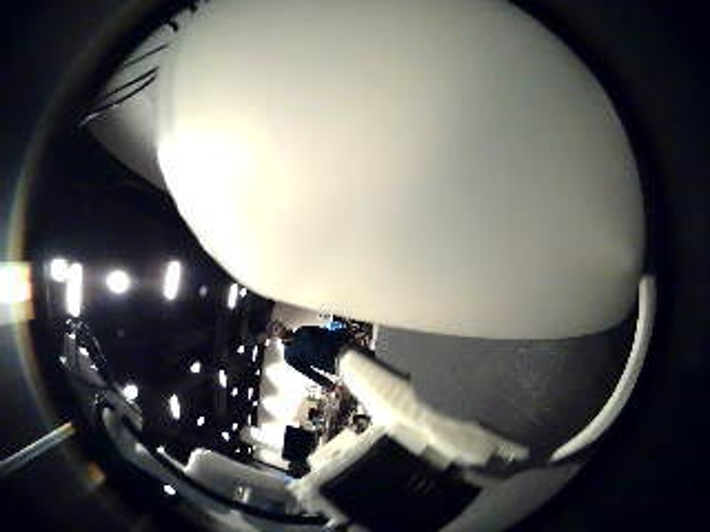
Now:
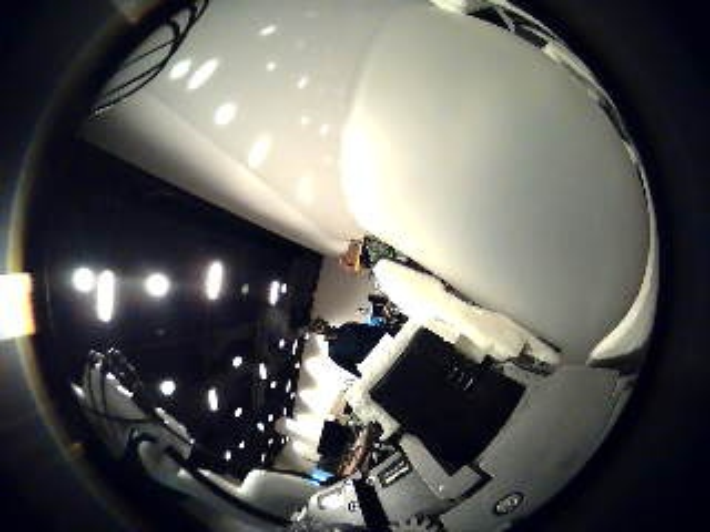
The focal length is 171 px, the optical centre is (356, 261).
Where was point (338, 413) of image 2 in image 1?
[302, 419]
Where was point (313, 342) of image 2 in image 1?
[273, 348]
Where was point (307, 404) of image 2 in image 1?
[270, 412]
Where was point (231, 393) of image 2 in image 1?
[193, 399]
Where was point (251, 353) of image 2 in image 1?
[211, 358]
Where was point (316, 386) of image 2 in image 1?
[278, 394]
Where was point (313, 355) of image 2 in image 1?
[274, 362]
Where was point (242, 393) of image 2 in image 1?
[204, 400]
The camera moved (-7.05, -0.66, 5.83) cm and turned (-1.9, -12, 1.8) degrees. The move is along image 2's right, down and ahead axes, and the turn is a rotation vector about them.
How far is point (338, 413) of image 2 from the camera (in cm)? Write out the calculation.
Same point in image 1: (302, 419)
Lens distortion: too large to triangulate
Estimated depth ≈ 452.2 cm
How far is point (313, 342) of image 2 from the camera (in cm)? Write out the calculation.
Same point in image 1: (273, 348)
Lens distortion: too large to triangulate
Estimated depth ≈ 549.5 cm
